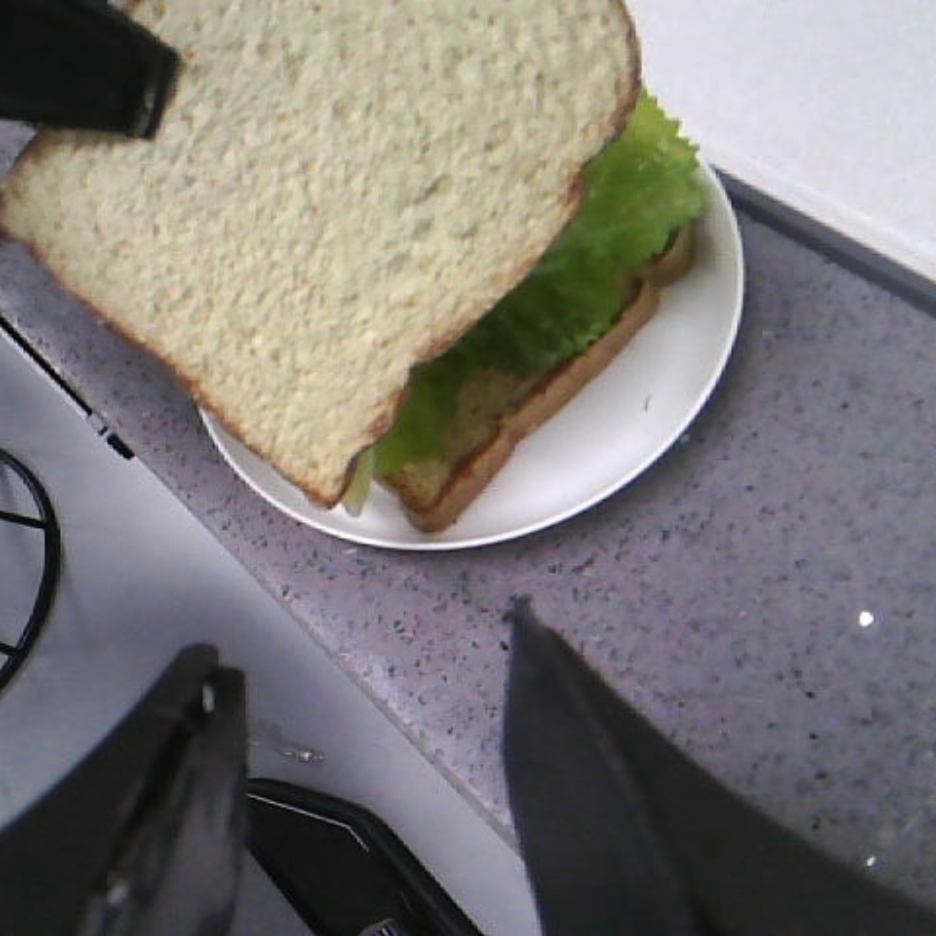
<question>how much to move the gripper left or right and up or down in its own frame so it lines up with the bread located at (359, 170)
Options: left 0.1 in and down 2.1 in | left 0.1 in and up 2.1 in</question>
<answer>left 0.1 in and up 2.1 in</answer>
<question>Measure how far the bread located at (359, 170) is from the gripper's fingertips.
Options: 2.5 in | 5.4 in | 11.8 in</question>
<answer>5.4 in</answer>
